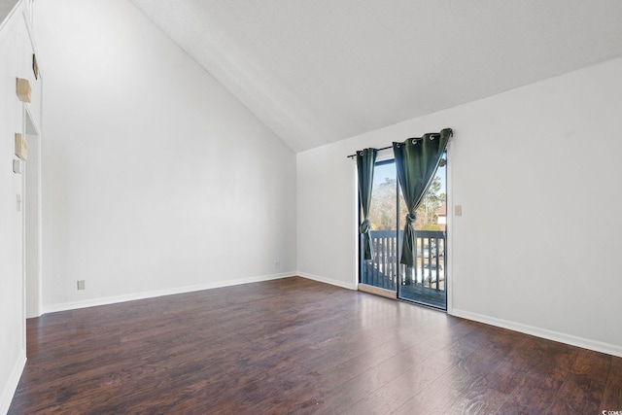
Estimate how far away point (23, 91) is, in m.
2.096
